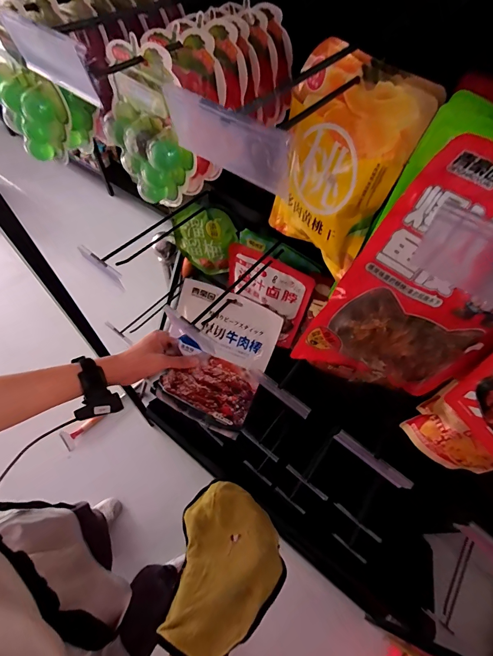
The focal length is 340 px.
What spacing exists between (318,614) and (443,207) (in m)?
1.876

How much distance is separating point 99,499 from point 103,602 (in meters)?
1.150

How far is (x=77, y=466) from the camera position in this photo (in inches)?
61.99

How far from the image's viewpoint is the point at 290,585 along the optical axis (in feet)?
5.524

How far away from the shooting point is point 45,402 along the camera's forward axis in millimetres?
513

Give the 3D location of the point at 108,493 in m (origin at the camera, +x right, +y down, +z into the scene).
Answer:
(-0.611, 0.731, 1.518)

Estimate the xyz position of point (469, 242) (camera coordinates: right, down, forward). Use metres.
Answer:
(0.186, -0.071, 0.286)

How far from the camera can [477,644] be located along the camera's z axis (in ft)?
3.621

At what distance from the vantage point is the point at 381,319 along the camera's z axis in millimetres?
363

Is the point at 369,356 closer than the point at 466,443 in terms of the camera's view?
Yes

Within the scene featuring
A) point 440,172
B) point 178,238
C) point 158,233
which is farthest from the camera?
point 158,233

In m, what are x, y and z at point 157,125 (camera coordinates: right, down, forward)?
(-0.099, -0.227, 0.383)

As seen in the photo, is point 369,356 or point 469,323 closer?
point 469,323

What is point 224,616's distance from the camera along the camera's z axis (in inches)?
15.60

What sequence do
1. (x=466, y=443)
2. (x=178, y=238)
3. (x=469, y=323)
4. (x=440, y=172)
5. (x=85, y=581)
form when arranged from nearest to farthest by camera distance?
(x=440, y=172)
(x=469, y=323)
(x=85, y=581)
(x=466, y=443)
(x=178, y=238)

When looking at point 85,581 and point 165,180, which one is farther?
point 85,581

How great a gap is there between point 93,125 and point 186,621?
25.31 inches

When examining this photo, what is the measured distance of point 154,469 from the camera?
5.028 ft

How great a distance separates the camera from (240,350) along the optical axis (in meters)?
0.584

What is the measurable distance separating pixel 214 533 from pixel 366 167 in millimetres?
517

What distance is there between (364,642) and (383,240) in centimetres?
165.0

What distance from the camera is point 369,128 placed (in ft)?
1.179

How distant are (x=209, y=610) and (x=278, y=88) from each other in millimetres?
658
